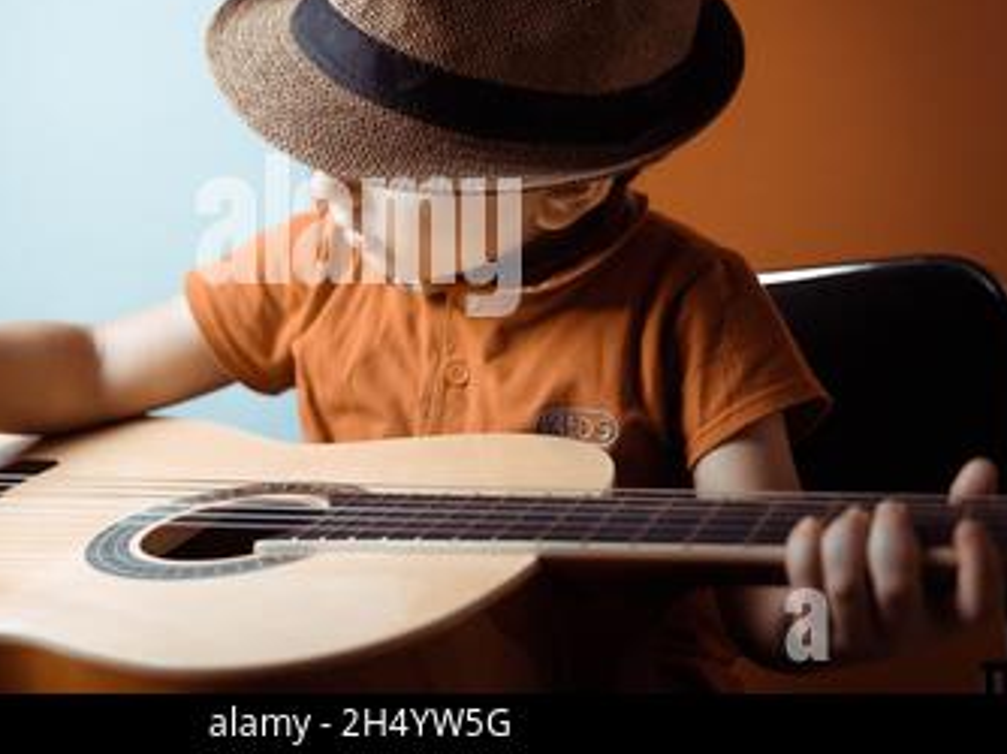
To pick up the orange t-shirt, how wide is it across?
Approx. 31.9 centimeters

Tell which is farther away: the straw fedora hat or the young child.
The young child

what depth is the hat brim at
Approx. 88.1 centimeters

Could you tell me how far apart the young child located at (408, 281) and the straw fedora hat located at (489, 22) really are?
Approx. 18.8 centimeters

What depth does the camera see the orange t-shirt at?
Approx. 101.2 centimeters

